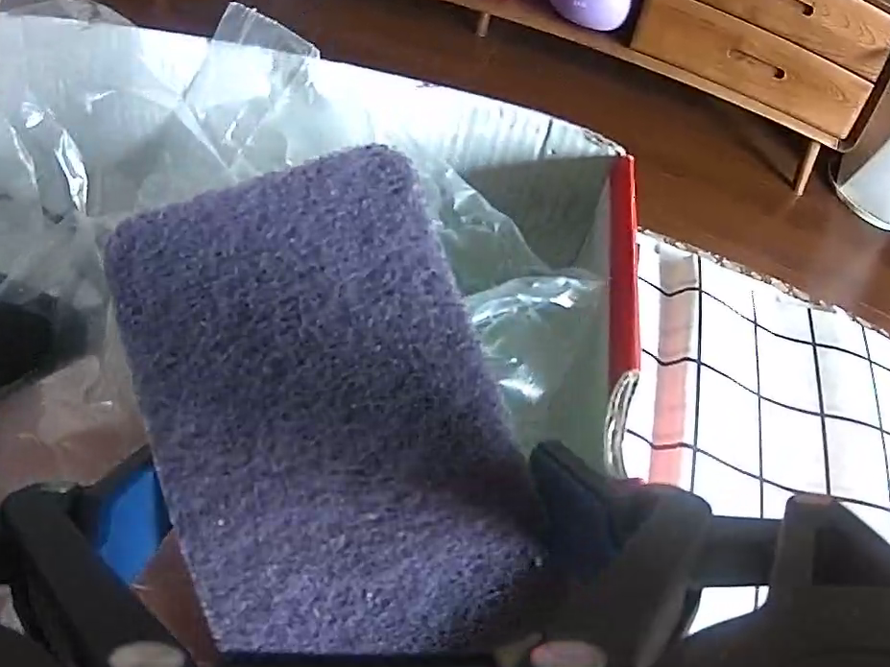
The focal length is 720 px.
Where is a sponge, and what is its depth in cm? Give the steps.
Location: (300, 363)
Endpoints: (159, 479), (491, 374)
Apparent size = sqrt((491 - 159)^2 + (479 - 374)^2) = 348 px
Real size: about 6.0 cm
Depth = focal length * real size / apparent size = 720 * 6.0 / 348 = 12.4 cm
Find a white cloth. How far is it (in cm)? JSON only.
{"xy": [807, 402], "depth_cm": 29.5}
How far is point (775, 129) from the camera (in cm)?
144.1
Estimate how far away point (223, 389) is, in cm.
12.0
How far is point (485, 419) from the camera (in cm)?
12.2
